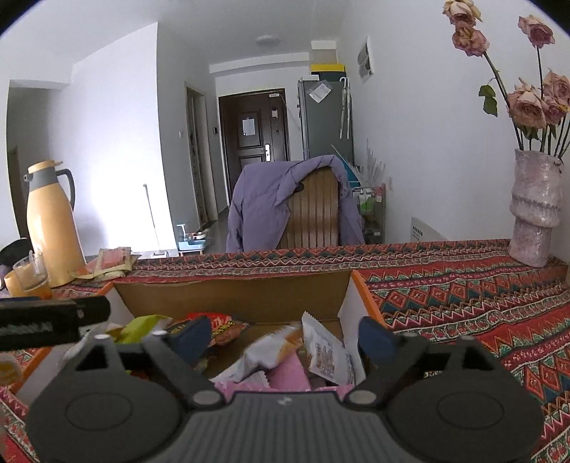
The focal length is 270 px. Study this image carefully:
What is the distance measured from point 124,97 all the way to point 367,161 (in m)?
2.615

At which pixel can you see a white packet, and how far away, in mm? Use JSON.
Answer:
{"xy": [328, 349], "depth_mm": 226}

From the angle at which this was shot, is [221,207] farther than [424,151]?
Yes

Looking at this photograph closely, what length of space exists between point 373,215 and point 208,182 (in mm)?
2801

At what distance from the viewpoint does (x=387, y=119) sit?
1531mm

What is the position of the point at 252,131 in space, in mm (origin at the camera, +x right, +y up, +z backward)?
(-587, 2203, -4254)

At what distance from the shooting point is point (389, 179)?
171.0 centimetres

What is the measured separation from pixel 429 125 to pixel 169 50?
2.942 m

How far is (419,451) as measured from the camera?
35mm

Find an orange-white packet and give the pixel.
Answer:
(274,346)

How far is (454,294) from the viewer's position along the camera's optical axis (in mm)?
343

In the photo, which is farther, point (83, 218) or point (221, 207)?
point (221, 207)

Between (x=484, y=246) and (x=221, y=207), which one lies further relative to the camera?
(x=221, y=207)

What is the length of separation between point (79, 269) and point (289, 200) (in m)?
0.818

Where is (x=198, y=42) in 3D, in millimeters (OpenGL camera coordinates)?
(-1179, 2912, -2543)

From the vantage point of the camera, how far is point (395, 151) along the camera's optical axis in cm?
150.2

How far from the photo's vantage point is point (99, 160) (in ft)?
7.568

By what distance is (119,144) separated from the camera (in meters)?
2.255

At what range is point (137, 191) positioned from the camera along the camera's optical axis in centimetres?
245.5
